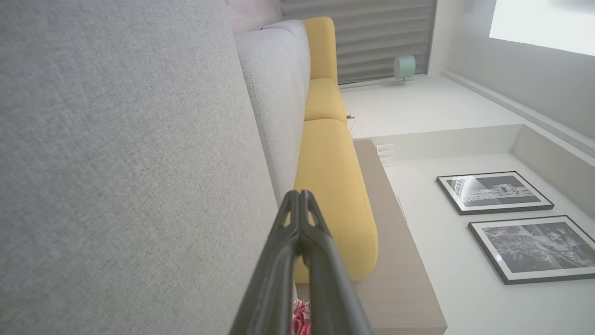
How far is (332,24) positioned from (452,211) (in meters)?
2.357

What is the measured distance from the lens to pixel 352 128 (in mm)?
2207

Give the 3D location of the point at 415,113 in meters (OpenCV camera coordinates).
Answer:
(1.197, -0.651, 2.291)

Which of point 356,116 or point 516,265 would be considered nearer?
point 516,265

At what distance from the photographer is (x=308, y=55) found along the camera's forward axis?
7.454 ft

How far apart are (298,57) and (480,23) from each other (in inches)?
102.97

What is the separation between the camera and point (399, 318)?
0.838 m

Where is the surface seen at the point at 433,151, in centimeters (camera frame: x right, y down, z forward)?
(123.4, -23.4, 203.8)

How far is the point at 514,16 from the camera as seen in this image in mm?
1988

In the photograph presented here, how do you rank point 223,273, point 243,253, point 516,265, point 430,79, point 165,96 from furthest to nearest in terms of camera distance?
point 430,79
point 516,265
point 243,253
point 223,273
point 165,96

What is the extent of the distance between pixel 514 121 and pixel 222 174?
2577 millimetres

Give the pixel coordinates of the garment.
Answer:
(301, 318)

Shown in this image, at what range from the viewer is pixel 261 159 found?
1.440 feet

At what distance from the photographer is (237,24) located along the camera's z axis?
55.24 inches

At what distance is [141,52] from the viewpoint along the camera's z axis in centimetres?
16.1

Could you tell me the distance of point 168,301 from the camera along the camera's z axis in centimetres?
17.4

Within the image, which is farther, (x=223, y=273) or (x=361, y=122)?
(x=361, y=122)

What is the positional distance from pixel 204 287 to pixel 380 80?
3884 mm
